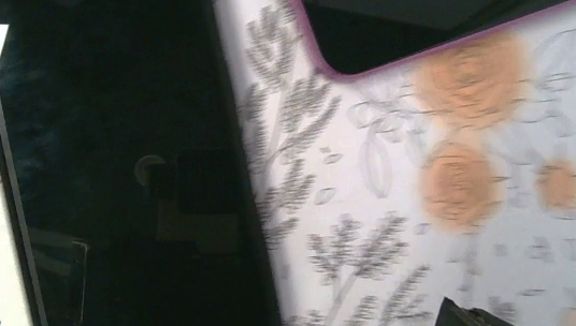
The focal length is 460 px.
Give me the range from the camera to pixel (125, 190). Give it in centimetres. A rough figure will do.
14cm.
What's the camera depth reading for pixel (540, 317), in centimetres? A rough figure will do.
18cm.
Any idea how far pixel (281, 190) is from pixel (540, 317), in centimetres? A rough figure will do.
11cm.
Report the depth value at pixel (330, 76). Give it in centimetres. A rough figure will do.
16cm.
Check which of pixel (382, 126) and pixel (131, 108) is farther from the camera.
Pixel (382, 126).
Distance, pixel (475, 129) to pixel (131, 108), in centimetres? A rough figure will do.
12cm.
